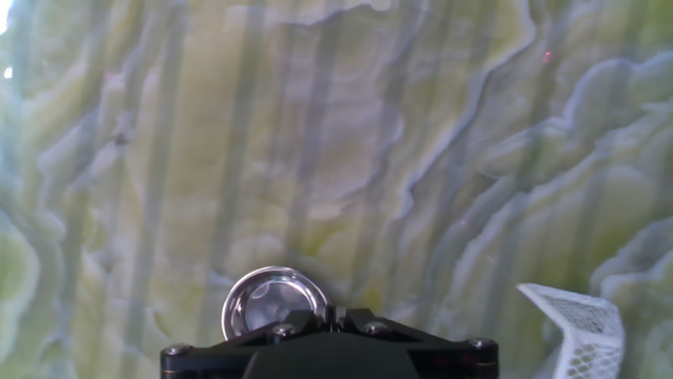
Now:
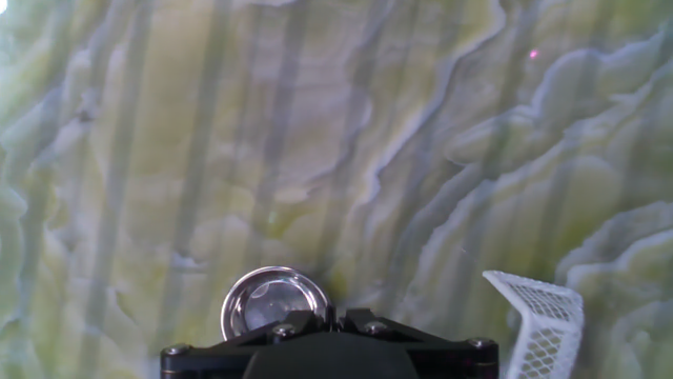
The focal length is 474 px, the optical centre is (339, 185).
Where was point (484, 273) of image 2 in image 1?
[519, 286]
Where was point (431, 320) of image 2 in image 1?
[466, 333]
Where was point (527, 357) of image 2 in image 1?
[570, 373]
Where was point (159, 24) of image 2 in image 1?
[192, 47]
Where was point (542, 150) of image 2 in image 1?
[575, 161]
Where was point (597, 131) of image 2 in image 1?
[630, 140]
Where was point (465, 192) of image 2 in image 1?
[498, 204]
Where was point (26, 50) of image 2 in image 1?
[61, 75]
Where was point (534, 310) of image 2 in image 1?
[574, 324]
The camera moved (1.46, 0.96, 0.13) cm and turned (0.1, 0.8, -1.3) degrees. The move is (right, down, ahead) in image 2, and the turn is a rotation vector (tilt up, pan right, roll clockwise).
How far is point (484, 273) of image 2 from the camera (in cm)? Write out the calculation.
Same point in image 1: (519, 286)
Lens distortion: small
Without the rotation = (519, 286) rotated by (-0.1, -0.8, 1.3) degrees = (509, 290)
Shift in x = 509 − 484 = 25 px
Pixels from centre = 509 − 339 = 170 px
Depth = (focal length × move right − pixels from centre × move ahead) ÷ shift = (474 × 1.46 − 170 × 0.13) ÷ 25 = (692.04 − 22.1) ÷ 25 = 669.94 ÷ 25 = 26.8 cm
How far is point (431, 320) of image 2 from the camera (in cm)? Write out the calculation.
Same point in image 1: (466, 333)
Lens distortion: small
Without the rotation = (466, 333) rotated by (-0.1, -0.8, 1.3) degrees = (456, 336)
Shift in x = 456 − 431 = 25 px
Pixels from centre = 456 − 339 = 117 px
Depth = (focal length × move right − pixels from centre × move ahead) ÷ shift = (474 × 1.46 − 117 × 0.13) ÷ 25 = (692.04 − 15.21) ÷ 25 = 676.83 ÷ 25 = 27.1 cm
